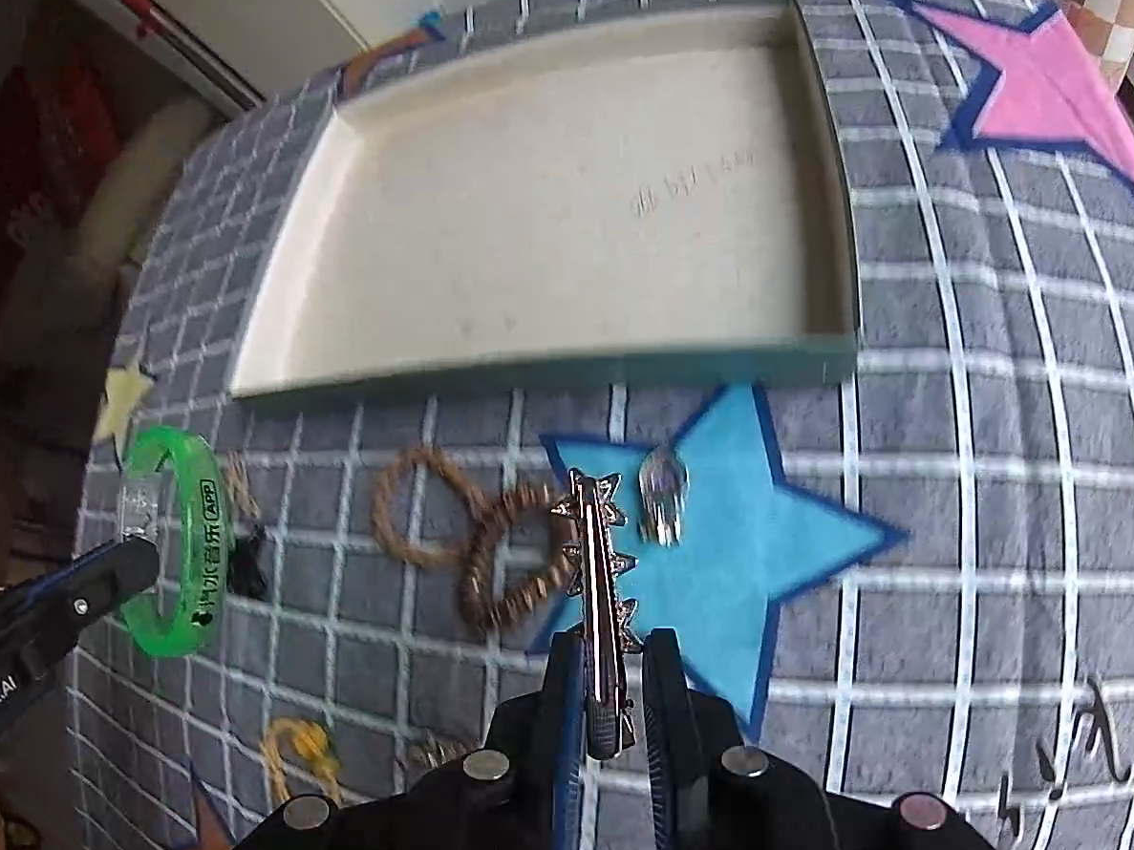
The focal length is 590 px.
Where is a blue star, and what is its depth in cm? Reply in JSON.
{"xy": [738, 557], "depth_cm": 20.3}
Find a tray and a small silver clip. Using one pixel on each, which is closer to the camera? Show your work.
Tray: pixel (549, 207), depth ≈ 25.2 cm
Small silver clip: pixel (663, 500), depth ≈ 21.2 cm
Comparison: 21.2 < 25.2
Answer: small silver clip
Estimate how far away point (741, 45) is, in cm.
24.1
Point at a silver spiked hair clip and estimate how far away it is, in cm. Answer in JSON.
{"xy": [597, 557], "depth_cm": 13.4}
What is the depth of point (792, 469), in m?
0.202
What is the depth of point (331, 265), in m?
0.296
